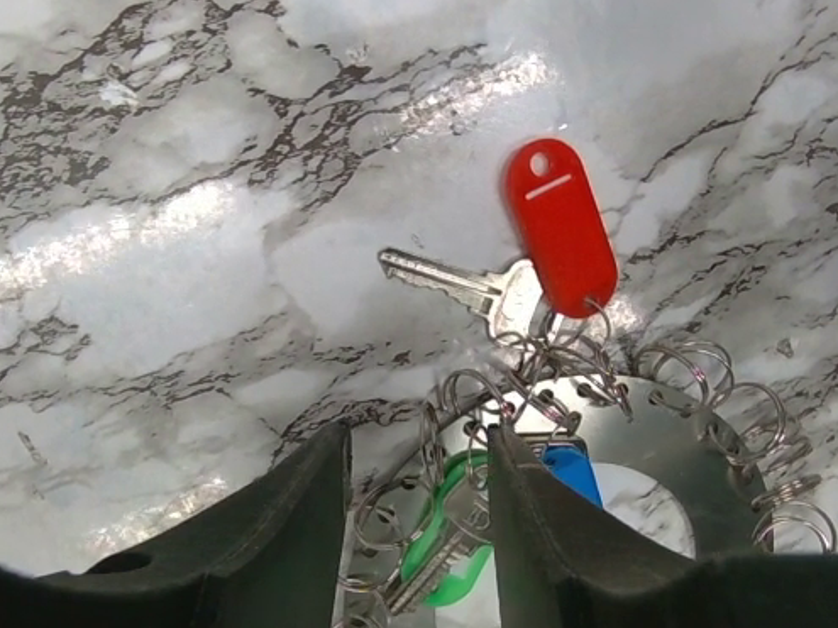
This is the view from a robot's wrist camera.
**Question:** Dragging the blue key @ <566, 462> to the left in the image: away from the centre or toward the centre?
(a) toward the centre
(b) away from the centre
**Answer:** a

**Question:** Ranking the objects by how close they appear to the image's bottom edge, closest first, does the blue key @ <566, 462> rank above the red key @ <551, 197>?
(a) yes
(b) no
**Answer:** a

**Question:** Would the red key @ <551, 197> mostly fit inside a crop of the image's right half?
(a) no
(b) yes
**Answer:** b

